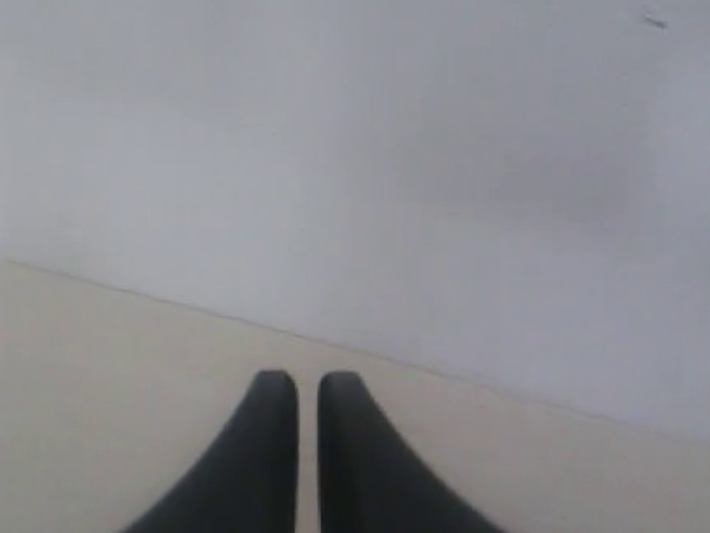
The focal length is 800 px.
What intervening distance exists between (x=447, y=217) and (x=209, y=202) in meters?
0.208

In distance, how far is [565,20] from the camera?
61.1cm

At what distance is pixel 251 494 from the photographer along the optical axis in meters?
0.080

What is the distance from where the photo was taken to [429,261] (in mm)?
687

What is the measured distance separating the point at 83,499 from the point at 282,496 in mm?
457

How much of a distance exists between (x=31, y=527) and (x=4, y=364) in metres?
0.176

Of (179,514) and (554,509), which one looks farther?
(554,509)

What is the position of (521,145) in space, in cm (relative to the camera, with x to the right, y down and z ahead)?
(13.3, -9.6, 64.5)

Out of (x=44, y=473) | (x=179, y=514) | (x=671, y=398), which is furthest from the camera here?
(x=671, y=398)

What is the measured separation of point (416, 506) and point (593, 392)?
661mm

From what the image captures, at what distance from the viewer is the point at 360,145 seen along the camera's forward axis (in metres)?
0.664

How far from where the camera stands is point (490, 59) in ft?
2.059

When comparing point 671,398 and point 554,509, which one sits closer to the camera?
point 554,509

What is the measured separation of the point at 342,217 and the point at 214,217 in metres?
0.117

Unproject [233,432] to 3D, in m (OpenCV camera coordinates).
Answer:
(-0.014, 0.020, 0.095)

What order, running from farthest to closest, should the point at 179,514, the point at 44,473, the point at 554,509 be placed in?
the point at 554,509, the point at 44,473, the point at 179,514

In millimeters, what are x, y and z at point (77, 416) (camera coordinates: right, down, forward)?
(-197, 106, 564)

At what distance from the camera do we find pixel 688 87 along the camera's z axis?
0.615 m

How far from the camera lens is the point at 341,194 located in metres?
0.680

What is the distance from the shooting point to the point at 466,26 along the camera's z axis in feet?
2.041

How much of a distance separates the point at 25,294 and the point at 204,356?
0.580ft

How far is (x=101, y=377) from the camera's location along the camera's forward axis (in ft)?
2.015

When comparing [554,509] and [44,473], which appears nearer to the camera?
[44,473]
